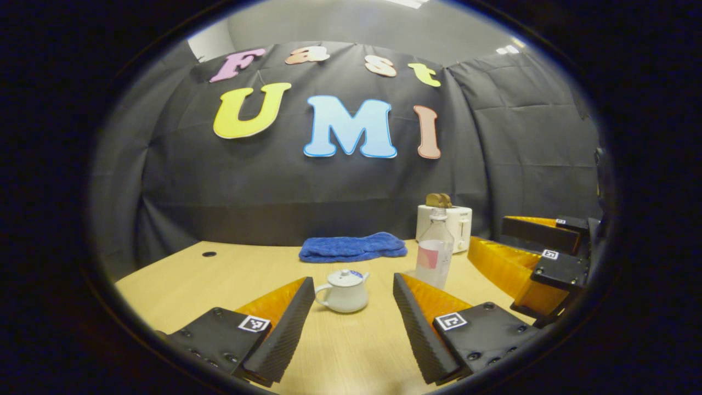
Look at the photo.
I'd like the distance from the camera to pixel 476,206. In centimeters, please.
Roughly 73.1 cm.

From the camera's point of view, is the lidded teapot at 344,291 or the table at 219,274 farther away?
The table.

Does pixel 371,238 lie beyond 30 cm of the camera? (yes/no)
Yes.

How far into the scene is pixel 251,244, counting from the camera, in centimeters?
Roughly 61.4 cm.

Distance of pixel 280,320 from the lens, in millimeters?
Roughly 73 mm.

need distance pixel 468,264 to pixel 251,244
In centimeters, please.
Roughly 78.5 cm.

